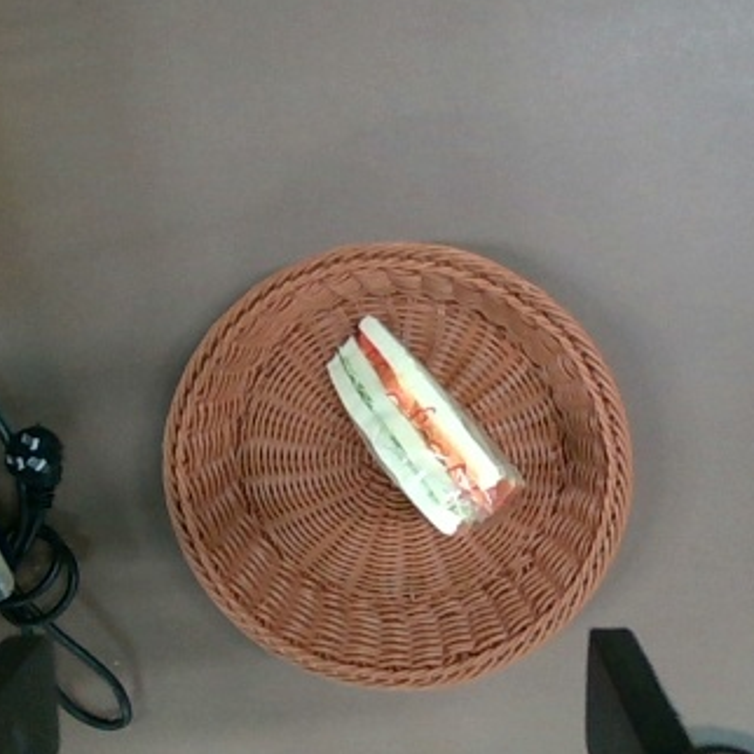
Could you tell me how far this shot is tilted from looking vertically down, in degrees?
15 degrees

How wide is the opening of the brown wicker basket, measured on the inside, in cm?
27.4 centimetres

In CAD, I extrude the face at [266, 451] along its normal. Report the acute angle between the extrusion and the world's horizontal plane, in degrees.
81 degrees

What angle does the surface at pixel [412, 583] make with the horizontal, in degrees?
13 degrees

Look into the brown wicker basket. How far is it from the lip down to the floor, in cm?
5.0 centimetres

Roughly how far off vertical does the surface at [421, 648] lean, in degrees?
39 degrees

